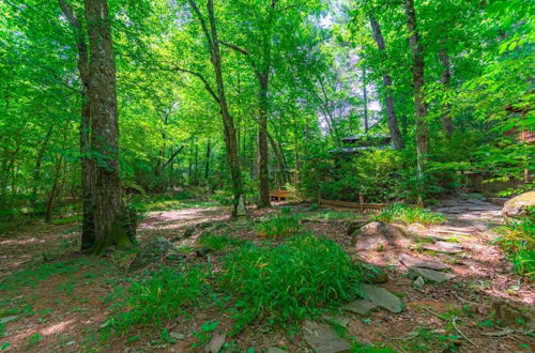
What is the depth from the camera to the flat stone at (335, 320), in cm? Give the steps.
Opposite edges: (323, 316), (348, 323)
Actual size parallel to the image plane ≈ 22.2 cm
Size in pixels = sqrt((348 - 323)^2 + (323 - 316)^2) = 26 px
Focal length ≈ 220 px
Depth = focal length * actual size / size in pixels = 220 * 22.2 / 26 = 187.8 cm
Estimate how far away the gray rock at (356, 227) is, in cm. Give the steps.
Opposite edges: (347, 235), (365, 221)
Actual size parallel to the image plane ≈ 44.4 cm
Size in pixels = sqrt((365 - 347)^2 + (235 - 221)^2) = 23 px
Depth = focal length * actual size / size in pixels = 220 * 44.4 / 23 = 424.7 cm
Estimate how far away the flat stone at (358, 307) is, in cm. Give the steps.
Opposite edges: (344, 306), (376, 308)
Actual size parallel to the image plane ≈ 30.2 cm
Size in pixels = sqrt((376 - 344)^2 + (308 - 306)^2) = 32 px
Depth = focal length * actual size / size in pixels = 220 * 30.2 / 32 = 207.6 cm
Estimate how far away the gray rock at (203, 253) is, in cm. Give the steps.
Opposite edges: (194, 251), (212, 251)
Actual size parallel to the image plane ≈ 29.2 cm
Size in pixels = 212 - 194 = 18 px
Depth = focal length * actual size / size in pixels = 220 * 29.2 / 18 = 356.9 cm
